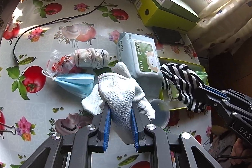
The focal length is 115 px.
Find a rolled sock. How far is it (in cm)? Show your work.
Location: (92, 58)
Edge pixels: (74, 59), (109, 57)
Size in the image = √((109 - 74)² + (59 - 57)²) = 35 px
True size ≈ 7.9 cm
Depth = focal length × true size / size in the image = 115 × 7.9 / 35 = 26.0 cm
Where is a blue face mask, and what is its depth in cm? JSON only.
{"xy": [76, 83], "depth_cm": 23.0}
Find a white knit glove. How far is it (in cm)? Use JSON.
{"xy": [118, 88], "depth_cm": 11.6}
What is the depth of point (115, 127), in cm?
11.5
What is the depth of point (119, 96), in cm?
10.9
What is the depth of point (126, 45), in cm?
27.0
